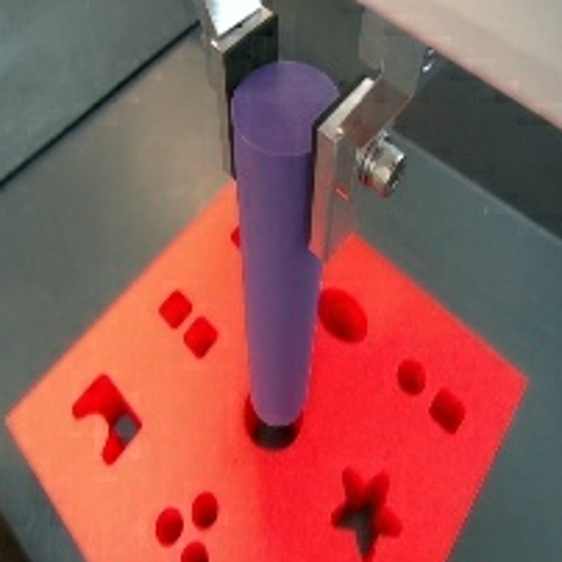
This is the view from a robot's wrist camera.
**Distance of the spot at (134,279) from the lens? No need to be exact.**
The distance between the camera and the spot at (134,279) comes out to 36 centimeters.

**How much greater is the camera distance to the spot at (129,73) than to the spot at (296,510)? No need to be exact.**
The extra depth of the spot at (129,73) over the spot at (296,510) is 24 centimeters.

**Depth of the spot at (346,457) from the viewer? No need to be exact.**
Measured from the camera, the spot at (346,457) is 25 centimeters away.

**what is the distance from camera to the spot at (530,427) minus the distance to the spot at (148,407)
No need to be exact.**
The additional distance from the camera to the spot at (530,427), beyond the spot at (148,407), is 5 centimeters.

**Please tell me the depth of the spot at (235,12) as seen from the camera. No need to be exact.**
Seen from the camera, the spot at (235,12) lies at a depth of 12 centimeters.

**Checking: how far is the spot at (129,73) from the spot at (134,279)? No need to be exact.**
The spot at (134,279) lies at a distance from the spot at (129,73) of about 21 centimeters.

**What's the spatial distance between the spot at (235,12) and the spot at (296,510)? No need to be exact.**
In the real scene, the spot at (235,12) and the spot at (296,510) are separated by 19 centimeters, point to point.

